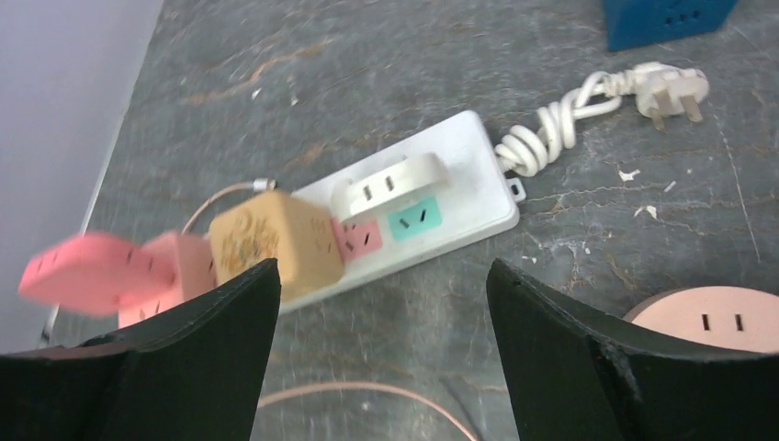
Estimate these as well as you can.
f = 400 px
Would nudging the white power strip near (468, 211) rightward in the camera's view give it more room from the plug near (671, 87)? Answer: no
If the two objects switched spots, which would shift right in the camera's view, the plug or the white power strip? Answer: the white power strip
